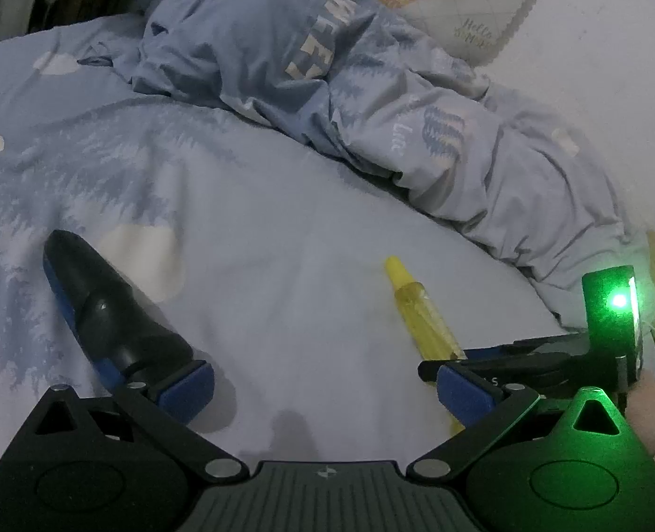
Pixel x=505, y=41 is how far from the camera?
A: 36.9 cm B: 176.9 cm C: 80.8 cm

C

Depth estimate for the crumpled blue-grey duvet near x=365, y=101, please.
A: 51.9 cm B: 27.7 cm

A

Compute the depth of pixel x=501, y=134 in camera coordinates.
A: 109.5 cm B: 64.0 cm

B

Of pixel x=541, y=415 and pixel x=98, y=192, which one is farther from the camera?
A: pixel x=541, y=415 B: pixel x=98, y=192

B

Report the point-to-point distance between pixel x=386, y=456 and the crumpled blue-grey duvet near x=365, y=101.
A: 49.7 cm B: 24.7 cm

A

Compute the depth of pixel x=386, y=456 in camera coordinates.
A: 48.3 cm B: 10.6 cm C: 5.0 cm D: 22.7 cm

D

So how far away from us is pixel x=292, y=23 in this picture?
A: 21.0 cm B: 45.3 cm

B

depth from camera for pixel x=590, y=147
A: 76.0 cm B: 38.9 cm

A

